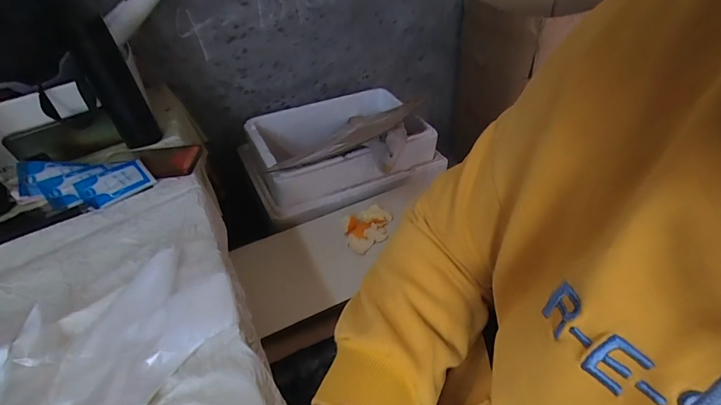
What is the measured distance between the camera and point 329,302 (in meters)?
0.712

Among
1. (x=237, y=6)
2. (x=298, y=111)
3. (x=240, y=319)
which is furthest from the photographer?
(x=298, y=111)

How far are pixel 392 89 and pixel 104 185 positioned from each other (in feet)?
2.743

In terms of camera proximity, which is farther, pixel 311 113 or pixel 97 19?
pixel 311 113

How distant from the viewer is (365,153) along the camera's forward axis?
2.774ft

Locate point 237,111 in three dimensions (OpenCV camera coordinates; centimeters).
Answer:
(-32.0, -23.7, 95.4)

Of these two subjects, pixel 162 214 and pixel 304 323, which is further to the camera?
pixel 304 323

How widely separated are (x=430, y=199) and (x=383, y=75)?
85.5cm

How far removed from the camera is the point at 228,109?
3.074ft

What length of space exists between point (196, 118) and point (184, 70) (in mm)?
114

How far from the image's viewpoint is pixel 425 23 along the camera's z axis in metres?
1.069

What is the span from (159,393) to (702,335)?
0.398m

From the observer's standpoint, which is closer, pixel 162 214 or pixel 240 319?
pixel 240 319

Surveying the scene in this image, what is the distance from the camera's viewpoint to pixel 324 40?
940mm

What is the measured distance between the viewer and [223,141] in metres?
0.959

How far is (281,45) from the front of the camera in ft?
2.997

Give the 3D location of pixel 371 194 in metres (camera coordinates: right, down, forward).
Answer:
(0.026, -0.020, 0.892)

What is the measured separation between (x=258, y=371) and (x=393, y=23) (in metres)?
0.959

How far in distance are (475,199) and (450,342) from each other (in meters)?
0.124

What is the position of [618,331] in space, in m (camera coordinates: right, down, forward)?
(0.112, 0.056, 0.160)

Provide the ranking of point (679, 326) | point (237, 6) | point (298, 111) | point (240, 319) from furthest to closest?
point (298, 111), point (237, 6), point (240, 319), point (679, 326)

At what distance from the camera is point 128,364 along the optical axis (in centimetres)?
35.7

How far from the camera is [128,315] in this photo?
0.402 m
